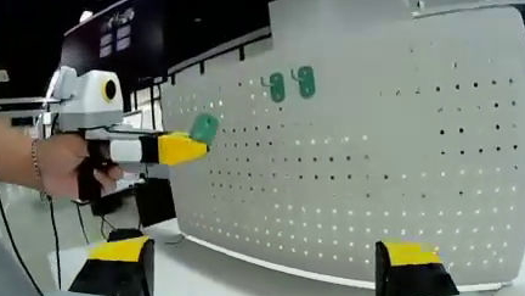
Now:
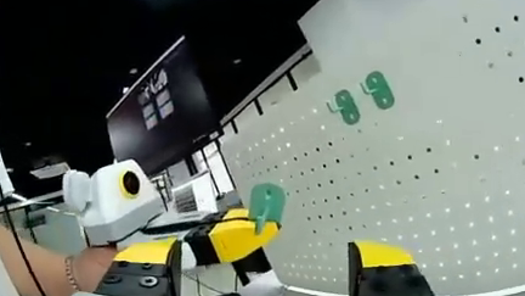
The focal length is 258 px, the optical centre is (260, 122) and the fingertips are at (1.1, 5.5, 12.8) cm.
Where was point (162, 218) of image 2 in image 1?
[120, 127]
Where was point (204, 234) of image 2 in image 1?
[154, 137]
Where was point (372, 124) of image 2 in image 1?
[292, 107]
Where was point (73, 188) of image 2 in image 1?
[65, 81]
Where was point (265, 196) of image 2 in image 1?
[205, 124]
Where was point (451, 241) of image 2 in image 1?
[348, 239]
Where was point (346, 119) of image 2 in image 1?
[273, 97]
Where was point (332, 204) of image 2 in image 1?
[241, 164]
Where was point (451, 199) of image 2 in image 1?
[353, 202]
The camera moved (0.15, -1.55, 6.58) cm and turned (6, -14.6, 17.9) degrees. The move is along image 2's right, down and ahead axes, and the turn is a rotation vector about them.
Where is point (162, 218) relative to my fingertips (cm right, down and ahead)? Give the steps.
In image 1: (120, 127)
Lens distortion: too large to triangulate
Depth ≈ 21.7 cm
Right of the camera ≈ -9.2 cm
Down from the camera ≈ 9.0 cm
Offset = (right, down, depth) - fingertips = (-9.2, 9.0, 21.7) - (1.1, 5.5, 12.8) = (-10.3, 3.5, 8.9) cm
Between the fingers? no
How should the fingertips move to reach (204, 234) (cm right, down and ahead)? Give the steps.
In image 1: (154, 137)
Lens distortion: too large to triangulate
Depth ≈ 17.8 cm
Right of the camera ≈ -4.2 cm
Down from the camera ≈ 8.4 cm
Offset = (right, down, depth) - fingertips = (-4.2, 8.4, 17.8) - (1.1, 5.5, 12.8) = (-5.3, 2.9, 5.0) cm
Between the fingers? no
